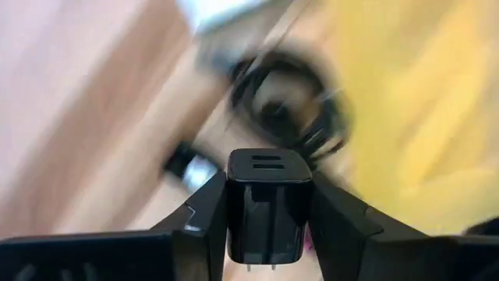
How far is the tiny black cube seen at x=265, y=204 laterally from where the fingertips are? Give it in cm. Positive means right.

-0.5

